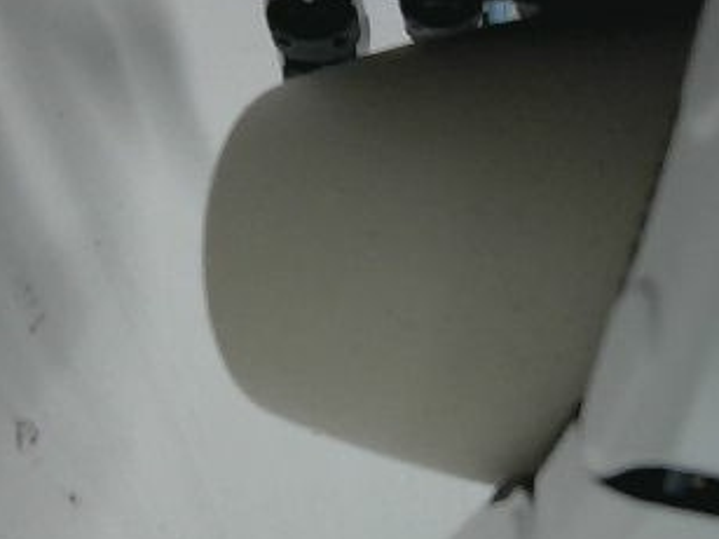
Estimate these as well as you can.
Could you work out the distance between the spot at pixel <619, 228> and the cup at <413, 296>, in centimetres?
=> 2.4 cm
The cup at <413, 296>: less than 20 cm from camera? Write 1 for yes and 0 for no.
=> 1
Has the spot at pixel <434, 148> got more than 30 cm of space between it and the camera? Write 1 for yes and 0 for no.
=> 0
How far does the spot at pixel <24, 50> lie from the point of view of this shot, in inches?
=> 9.4 in
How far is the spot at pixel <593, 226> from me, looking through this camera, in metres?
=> 0.105 m
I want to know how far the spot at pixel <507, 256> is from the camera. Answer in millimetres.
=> 110 mm
